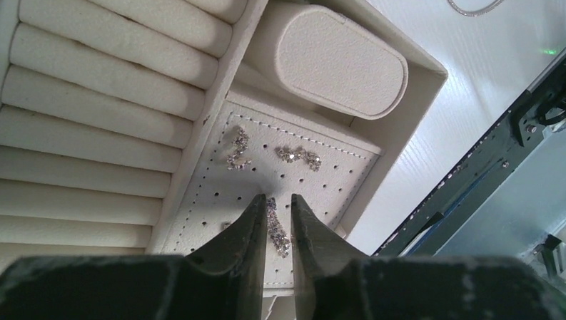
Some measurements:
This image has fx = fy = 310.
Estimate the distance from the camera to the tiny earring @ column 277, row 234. I'd say 16.9 centimetres.
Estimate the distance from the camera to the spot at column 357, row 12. I'd say 11.7 centimetres.
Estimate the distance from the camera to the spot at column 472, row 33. I'd say 27.0 centimetres.
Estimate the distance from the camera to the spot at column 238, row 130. I'd say 12.8 centimetres.
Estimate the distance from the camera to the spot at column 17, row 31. I'd say 8.7 centimetres.
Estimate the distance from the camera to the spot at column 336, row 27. I'd say 11.4 centimetres.
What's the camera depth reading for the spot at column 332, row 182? Around 16.8 centimetres.
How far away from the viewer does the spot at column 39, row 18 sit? The depth is 8.8 centimetres.
